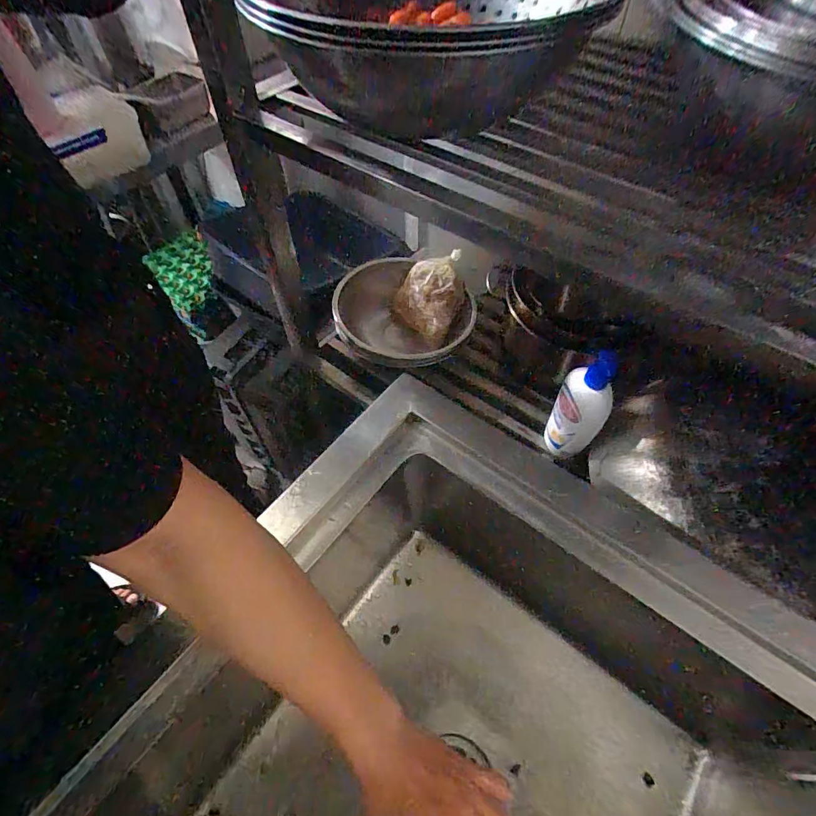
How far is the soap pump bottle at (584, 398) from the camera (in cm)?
66.0
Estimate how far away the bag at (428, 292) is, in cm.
84.9
